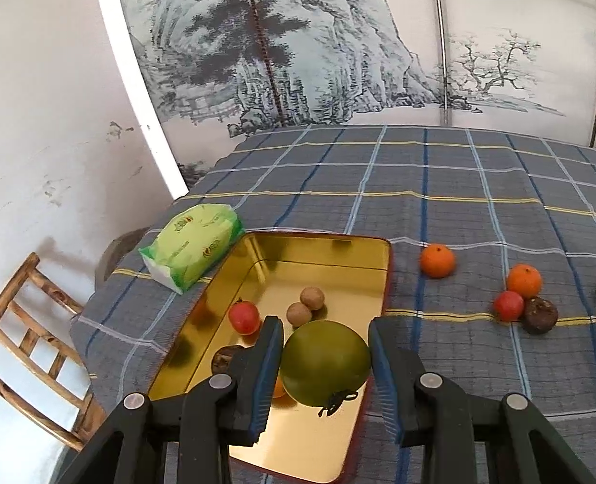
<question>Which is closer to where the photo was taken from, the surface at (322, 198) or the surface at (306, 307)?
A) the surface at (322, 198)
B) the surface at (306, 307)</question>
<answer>B</answer>
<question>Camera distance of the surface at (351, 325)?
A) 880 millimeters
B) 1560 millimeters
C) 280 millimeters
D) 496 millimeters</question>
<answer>C</answer>
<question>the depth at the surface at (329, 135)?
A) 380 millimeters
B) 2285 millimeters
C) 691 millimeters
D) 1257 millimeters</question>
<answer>C</answer>
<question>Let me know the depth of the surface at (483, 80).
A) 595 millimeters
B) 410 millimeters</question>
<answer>A</answer>
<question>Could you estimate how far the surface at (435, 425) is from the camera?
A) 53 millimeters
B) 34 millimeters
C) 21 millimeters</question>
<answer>A</answer>
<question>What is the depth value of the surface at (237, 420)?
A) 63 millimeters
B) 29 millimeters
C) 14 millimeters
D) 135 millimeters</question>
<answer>A</answer>
